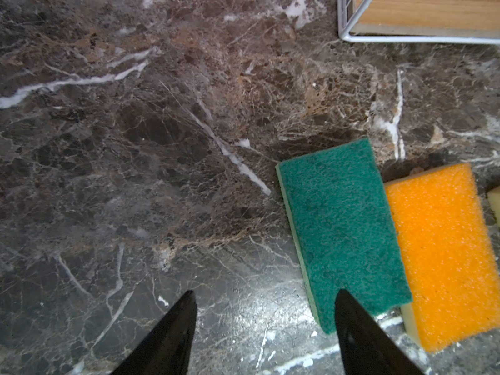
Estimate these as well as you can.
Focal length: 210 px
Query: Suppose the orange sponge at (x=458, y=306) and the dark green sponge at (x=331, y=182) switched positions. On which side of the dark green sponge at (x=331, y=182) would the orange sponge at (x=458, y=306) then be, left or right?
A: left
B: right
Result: A
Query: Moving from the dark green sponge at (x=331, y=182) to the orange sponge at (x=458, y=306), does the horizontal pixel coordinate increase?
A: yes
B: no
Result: A
